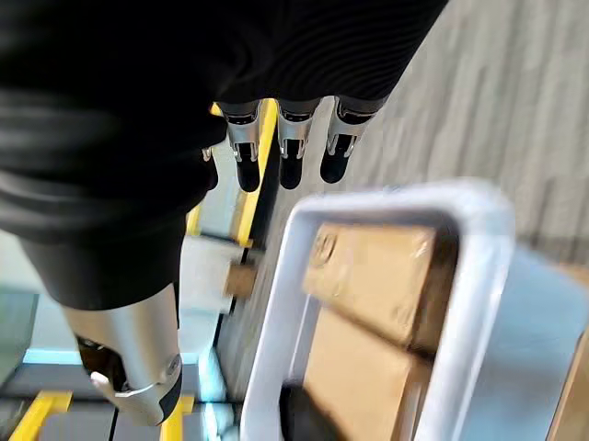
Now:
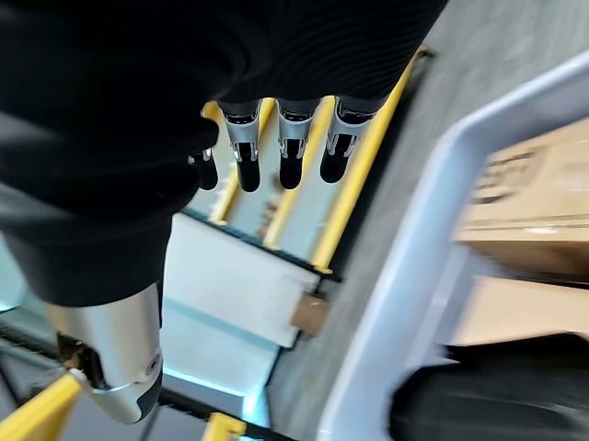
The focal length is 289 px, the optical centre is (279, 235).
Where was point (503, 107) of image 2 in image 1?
[316, 212]
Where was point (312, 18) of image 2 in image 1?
on the gripper
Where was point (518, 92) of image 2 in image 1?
[321, 209]
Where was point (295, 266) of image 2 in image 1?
[217, 241]
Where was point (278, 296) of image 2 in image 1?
[206, 271]
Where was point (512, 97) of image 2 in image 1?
[319, 210]
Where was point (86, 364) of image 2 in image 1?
on the gripper
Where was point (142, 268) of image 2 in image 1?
on the gripper
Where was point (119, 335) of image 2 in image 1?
on the gripper
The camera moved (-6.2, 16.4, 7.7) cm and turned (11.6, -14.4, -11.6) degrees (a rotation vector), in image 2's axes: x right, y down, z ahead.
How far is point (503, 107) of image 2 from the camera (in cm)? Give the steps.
Match in image 1: (316, 212)
Lens distortion: small
Without the rotation = (316, 212) rotated by (-11.6, 14.4, 11.6) degrees = (392, 287)
Shift in y = 287 - 107 = 180 px
Pixels from centre = 287 - 235 = 52 px
Depth = (focal length * move down - pixels from centre * move ahead) / shift = (289 * 16.4 - 52 * 7.7) / 180 = (4739.6 - 400.4) / 180 = 4339.2 / 180 = 24.1 cm
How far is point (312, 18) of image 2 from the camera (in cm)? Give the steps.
Match in image 1: it moves with the camera, so can't triangulate
Depth by eye ≈ 6.1 cm
